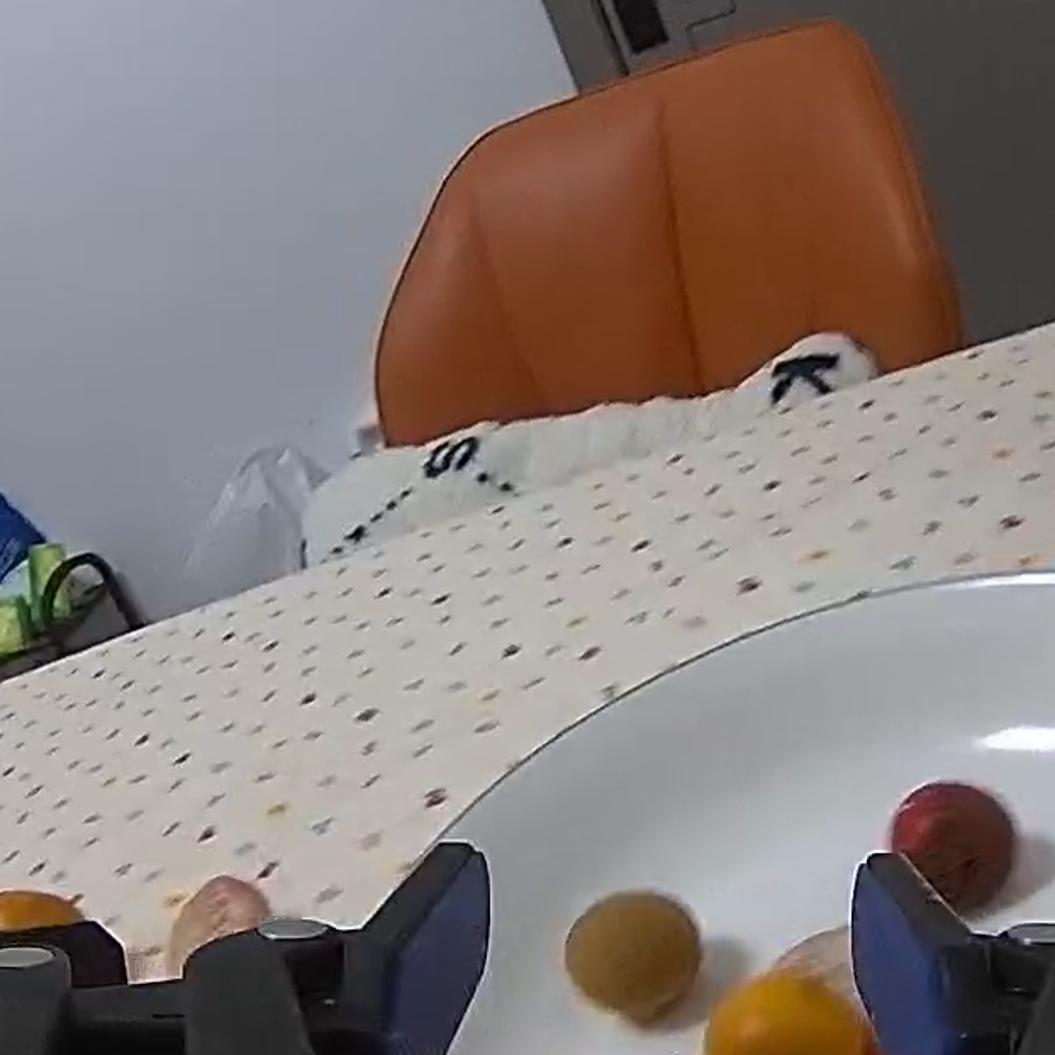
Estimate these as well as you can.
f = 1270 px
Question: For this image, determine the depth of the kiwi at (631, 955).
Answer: 0.241 m

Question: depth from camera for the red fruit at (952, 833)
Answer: 0.234 m

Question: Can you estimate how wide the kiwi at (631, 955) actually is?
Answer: 0.026 m

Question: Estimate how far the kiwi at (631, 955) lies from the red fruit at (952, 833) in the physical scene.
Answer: 0.066 m

